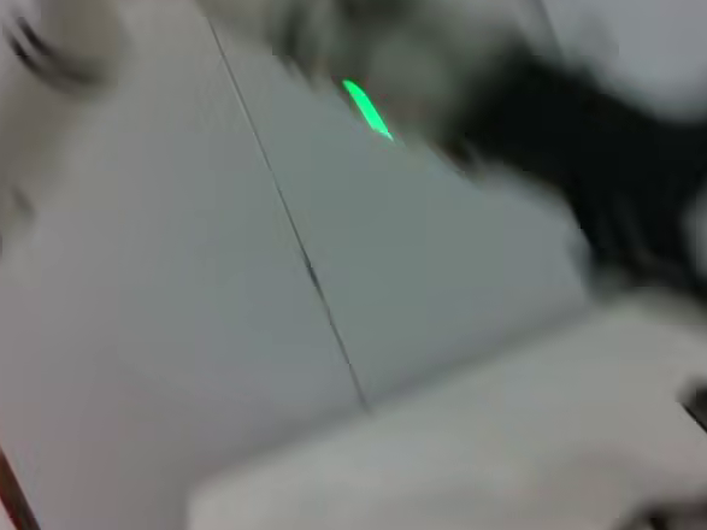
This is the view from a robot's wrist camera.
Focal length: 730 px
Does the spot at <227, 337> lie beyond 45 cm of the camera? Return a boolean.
true
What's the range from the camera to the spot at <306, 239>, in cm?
88 cm
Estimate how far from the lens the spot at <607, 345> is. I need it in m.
0.76 m
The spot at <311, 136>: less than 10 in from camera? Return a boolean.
false
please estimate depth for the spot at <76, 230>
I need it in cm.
84 cm
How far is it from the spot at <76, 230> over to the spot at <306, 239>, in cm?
26 cm
